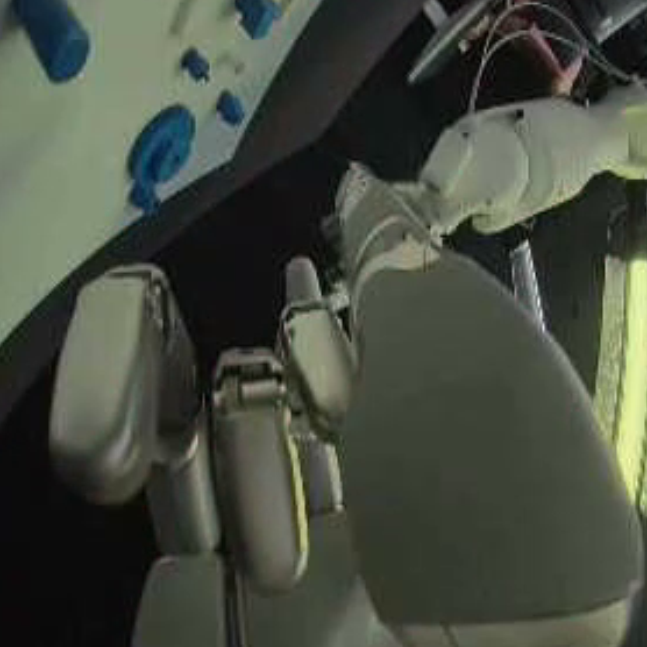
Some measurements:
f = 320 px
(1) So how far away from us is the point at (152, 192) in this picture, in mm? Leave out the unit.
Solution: 248
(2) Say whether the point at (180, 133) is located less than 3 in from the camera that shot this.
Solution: no
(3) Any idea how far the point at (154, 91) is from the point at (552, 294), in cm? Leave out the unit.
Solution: 238.1
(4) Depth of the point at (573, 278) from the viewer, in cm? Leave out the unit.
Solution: 168.5
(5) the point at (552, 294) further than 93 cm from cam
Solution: yes
